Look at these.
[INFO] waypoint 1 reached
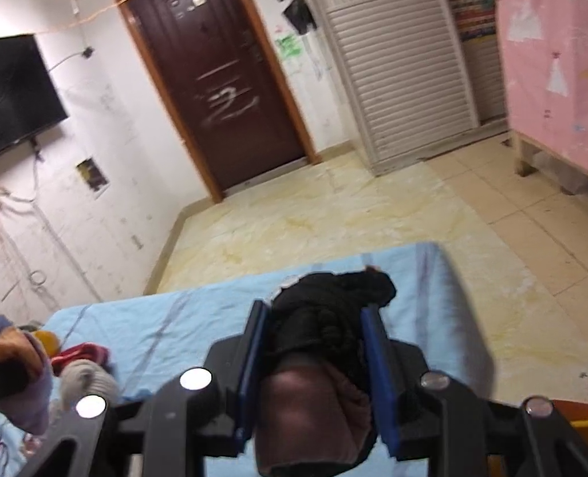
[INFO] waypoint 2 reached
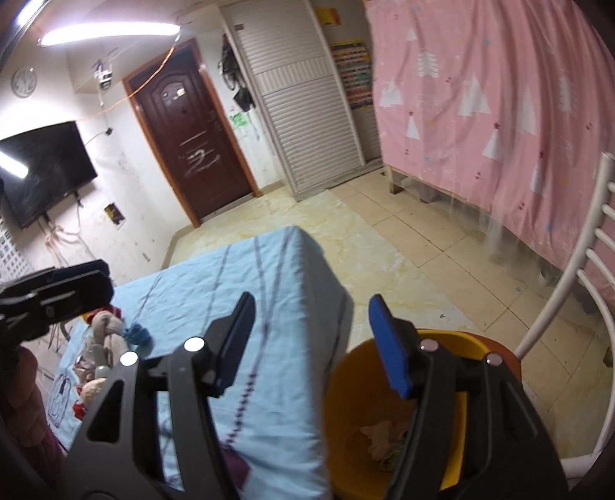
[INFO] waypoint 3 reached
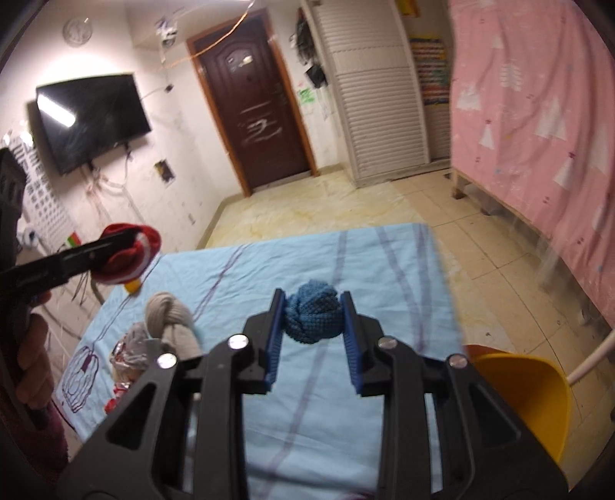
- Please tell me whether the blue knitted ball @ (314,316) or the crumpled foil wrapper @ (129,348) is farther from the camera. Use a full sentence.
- Comparing the crumpled foil wrapper @ (129,348) and the blue knitted ball @ (314,316), the more distant object is the crumpled foil wrapper.
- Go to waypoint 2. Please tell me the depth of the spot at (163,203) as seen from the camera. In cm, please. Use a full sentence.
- Measured from the camera, the spot at (163,203) is 235 cm away.
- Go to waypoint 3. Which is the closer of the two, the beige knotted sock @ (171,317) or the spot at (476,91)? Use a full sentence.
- Looking at the beige knotted sock @ (171,317) and the spot at (476,91), the camera sits closer to the beige knotted sock @ (171,317).
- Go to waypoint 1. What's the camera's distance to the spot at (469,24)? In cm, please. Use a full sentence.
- The spot at (469,24) appears at a camera distance of 165 cm.
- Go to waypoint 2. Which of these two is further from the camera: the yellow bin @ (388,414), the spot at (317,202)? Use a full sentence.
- Between the yellow bin @ (388,414) and the spot at (317,202), the one lying at greater depth is the spot at (317,202).
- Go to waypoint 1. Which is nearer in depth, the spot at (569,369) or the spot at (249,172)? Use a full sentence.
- Of the spot at (569,369) and the spot at (249,172), the shallower in depth is the spot at (569,369).
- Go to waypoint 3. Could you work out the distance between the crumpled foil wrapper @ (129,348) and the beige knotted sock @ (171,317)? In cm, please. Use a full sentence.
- From the crumpled foil wrapper @ (129,348) to the beige knotted sock @ (171,317) it is 6 cm.
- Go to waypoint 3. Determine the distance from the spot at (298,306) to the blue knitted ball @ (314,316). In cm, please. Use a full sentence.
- distance from the spot at (298,306) to the blue knitted ball @ (314,316) is roughly 1 cm
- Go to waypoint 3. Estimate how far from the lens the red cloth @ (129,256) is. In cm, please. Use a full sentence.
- The estimated depth of the red cloth @ (129,256) from the camera is 13 cm.
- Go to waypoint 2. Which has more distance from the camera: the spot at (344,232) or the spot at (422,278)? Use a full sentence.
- Between the spot at (422,278) and the spot at (344,232), the one lying at greater depth is the spot at (344,232).
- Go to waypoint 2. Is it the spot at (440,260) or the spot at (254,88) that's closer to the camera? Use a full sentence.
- Of the spot at (440,260) and the spot at (254,88), the one in front from the camera's view is the spot at (440,260).
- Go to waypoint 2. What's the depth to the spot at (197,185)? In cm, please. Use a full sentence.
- Along the camera's viewing axis, the spot at (197,185) is 246 cm out.
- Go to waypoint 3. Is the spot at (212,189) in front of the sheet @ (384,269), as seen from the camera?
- no
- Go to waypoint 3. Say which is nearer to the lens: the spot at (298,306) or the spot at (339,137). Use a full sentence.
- Between the spot at (298,306) and the spot at (339,137), the one more in the foreground is the spot at (298,306).
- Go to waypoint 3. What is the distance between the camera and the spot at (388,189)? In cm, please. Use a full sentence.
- Along the camera's viewing axis, the spot at (388,189) is 195 cm out.
